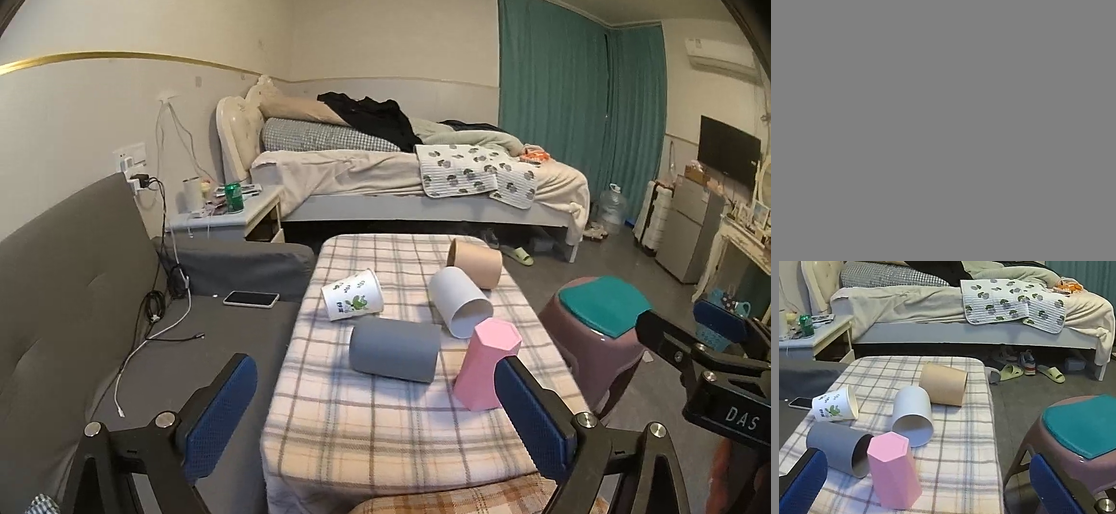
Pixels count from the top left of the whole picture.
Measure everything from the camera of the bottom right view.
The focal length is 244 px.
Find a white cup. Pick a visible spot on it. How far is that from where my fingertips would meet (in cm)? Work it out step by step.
Where the fingertips would meet: at (930, 448), depth ≈ 12.9 cm
White cup: at (912, 415), depth ≈ 37.8 cm
Ahead = object depth − fingertip depth = 37.8 − 12.9 = 24.9 cm
Right of the fingertips ≈ -2.7 cm
Down from the fingertips ≈ 1.7 cm
Distance = √(ahead² + right² + down²) = √(24.9² + (-2.7)² + 1.7²) = 25.1 cm
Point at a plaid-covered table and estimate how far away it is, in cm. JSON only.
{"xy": [961, 471], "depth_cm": 35.5}
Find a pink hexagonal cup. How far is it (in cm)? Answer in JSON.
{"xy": [892, 471], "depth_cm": 26.5}
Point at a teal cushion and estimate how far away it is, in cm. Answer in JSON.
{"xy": [1083, 451], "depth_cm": 41.3}
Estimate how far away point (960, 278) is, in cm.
157.5
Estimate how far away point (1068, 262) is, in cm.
241.8
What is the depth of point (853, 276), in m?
1.598
